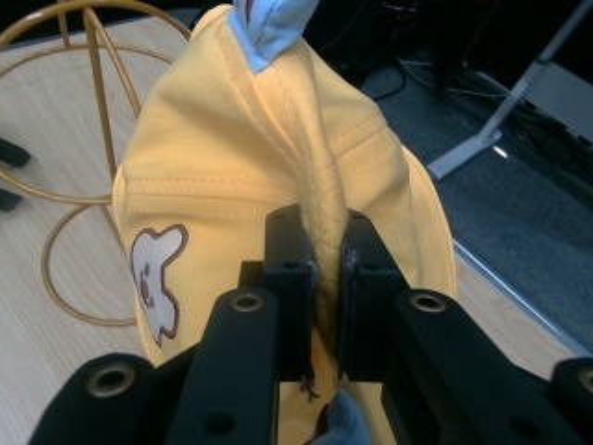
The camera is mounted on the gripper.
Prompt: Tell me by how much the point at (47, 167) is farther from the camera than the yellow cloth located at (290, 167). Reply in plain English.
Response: The gap is 0.341 meters.

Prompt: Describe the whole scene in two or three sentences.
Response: A black gripper is pinching a yellow fabric hat that has a pale cartoon animal patch on it and light blue fabric at the top. A gold-coloured wire stand sits on a light wood-grain surface to the left. Dark carpet, cables and a grey metal leg can be seen in the background.

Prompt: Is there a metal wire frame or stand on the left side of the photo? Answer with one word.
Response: Yes

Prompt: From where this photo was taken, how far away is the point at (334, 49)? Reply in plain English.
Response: About 1.521 meters from the camera.

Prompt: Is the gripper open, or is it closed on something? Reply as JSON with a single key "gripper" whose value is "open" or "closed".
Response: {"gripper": "closed"}

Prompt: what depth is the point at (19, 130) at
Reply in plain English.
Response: It's roughly 0.473 meters from the lens.

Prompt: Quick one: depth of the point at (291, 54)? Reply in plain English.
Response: The point at (291, 54) sits about 0.100 meters away.

